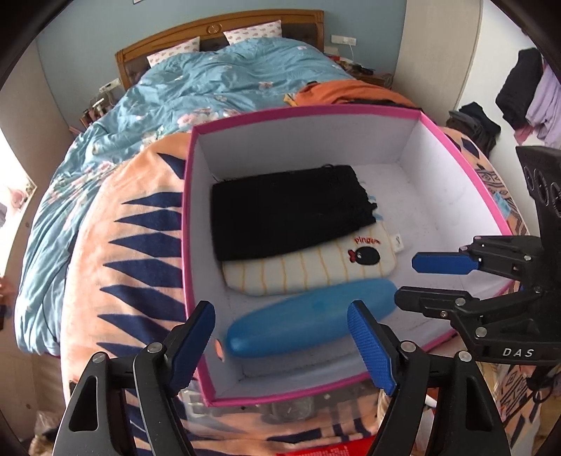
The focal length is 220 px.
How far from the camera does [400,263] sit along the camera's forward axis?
8.69 inches

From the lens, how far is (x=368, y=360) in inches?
3.21

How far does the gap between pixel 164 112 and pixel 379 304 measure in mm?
885

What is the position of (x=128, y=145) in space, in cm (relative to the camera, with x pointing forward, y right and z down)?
(59.8, -58.0, -38.7)

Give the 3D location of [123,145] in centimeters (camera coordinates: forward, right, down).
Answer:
(58.9, -60.5, -39.0)

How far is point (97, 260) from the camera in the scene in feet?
0.770

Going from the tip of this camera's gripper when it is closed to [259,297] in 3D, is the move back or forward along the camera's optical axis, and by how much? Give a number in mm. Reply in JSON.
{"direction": "forward", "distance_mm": 78}

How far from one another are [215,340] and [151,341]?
111 mm

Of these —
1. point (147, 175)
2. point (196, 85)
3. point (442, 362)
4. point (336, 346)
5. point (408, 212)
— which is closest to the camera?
point (442, 362)

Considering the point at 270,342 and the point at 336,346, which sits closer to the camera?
the point at 270,342

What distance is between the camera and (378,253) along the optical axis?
0.711 feet

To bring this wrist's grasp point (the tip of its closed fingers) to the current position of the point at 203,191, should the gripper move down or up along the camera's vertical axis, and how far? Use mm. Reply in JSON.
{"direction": "up", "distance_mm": 89}

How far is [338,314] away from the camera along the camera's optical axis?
0.155 m

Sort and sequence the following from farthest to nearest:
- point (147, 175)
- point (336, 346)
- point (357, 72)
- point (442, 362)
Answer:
point (357, 72), point (147, 175), point (336, 346), point (442, 362)

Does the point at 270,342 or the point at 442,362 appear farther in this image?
the point at 270,342

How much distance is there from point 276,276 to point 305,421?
0.149m

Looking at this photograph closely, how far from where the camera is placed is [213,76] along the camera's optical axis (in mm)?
744

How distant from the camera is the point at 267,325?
5.96 inches

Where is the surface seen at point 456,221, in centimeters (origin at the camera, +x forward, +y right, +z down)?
(20.5, 22.0, -3.3)

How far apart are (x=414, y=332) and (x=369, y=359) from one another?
0.150 meters

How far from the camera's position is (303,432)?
0.149 m

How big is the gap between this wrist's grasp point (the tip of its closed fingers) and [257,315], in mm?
39

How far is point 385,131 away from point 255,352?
0.968ft

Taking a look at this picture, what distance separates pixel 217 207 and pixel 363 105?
0.204 m

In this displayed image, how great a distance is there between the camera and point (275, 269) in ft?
0.694

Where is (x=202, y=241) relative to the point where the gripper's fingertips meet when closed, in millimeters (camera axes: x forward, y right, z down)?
(37, -64, -39)
